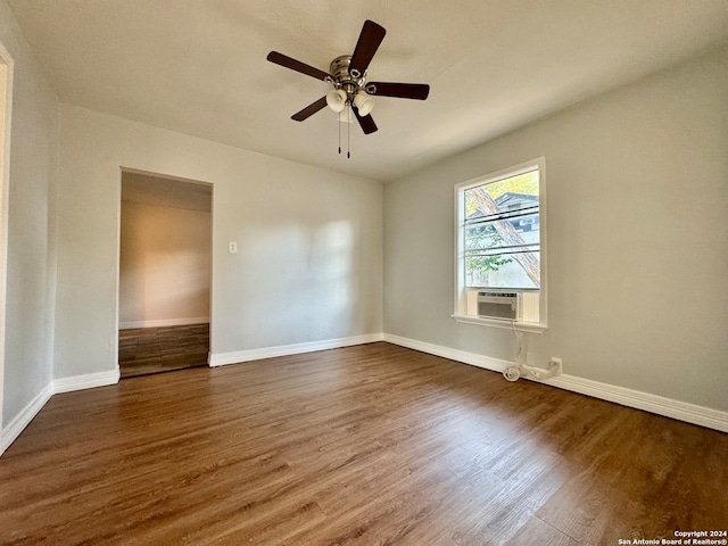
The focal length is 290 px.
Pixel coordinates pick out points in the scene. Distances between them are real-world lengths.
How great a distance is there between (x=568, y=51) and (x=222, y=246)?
3.52 m

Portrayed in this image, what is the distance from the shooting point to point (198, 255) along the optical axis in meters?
6.37

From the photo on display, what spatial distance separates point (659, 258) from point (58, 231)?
489 cm

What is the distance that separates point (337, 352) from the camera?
3877 millimetres

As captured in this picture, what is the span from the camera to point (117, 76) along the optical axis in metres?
2.18

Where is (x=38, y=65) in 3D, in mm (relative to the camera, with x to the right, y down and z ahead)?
(-2349, -1497, 2055)

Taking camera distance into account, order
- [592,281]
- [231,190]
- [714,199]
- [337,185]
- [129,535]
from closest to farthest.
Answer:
[129,535], [714,199], [592,281], [231,190], [337,185]

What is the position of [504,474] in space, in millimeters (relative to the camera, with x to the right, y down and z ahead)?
(714, 1026, 1448)

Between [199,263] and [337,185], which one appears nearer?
[337,185]

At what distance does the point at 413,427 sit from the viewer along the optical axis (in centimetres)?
192

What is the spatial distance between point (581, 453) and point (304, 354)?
293 centimetres

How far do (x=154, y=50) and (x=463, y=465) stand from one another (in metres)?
3.24

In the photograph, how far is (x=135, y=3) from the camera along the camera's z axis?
1608 mm

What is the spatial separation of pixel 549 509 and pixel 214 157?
3.97 m

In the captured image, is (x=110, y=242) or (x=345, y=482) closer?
(x=345, y=482)

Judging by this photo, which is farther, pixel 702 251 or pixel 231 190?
pixel 231 190

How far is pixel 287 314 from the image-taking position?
12.3ft

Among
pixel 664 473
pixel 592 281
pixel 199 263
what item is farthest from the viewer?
pixel 199 263

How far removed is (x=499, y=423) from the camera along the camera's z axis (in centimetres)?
196

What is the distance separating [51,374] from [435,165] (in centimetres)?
455

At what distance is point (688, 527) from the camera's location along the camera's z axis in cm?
113

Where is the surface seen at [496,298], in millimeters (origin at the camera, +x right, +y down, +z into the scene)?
(1431, 276, 3078)

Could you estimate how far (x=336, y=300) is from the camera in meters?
4.17
